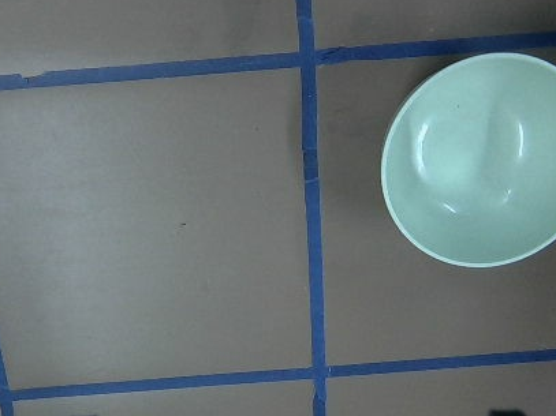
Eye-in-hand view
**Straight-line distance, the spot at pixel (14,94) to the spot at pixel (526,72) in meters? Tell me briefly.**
They're about 0.329 m apart.

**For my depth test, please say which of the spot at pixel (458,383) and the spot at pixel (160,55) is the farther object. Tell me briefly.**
The spot at pixel (458,383) is the farther one.

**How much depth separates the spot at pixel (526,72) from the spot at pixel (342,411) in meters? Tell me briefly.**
The gap is 0.112 m.

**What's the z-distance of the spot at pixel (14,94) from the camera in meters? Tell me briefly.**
Close to 0.416 m.

